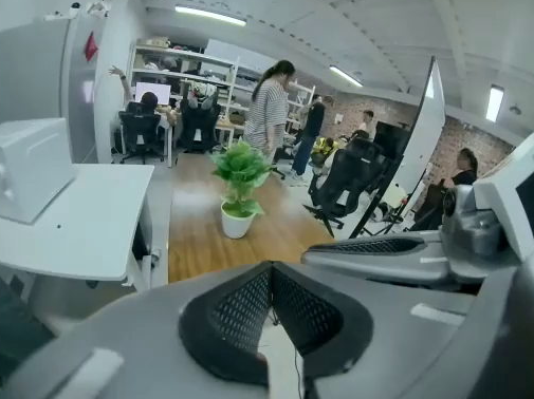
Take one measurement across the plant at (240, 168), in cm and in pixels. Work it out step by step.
Real size: about 19.7 cm
Edges: (233, 145), (254, 213)
Apparent size = sqrt((254 - 233)^2 + (213 - 145)^2) = 71 px
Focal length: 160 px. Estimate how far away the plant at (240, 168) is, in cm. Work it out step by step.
Distance = focal length * real size / apparent size = 160 * 19.7 / 71 = 44.4 cm
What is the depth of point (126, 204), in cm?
44.2
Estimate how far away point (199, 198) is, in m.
0.622
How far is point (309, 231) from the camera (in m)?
0.627
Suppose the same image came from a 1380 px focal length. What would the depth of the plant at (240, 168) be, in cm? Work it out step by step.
Distance = focal length * real size / apparent size = 1380 * 19.7 / 71 = 382.9 cm
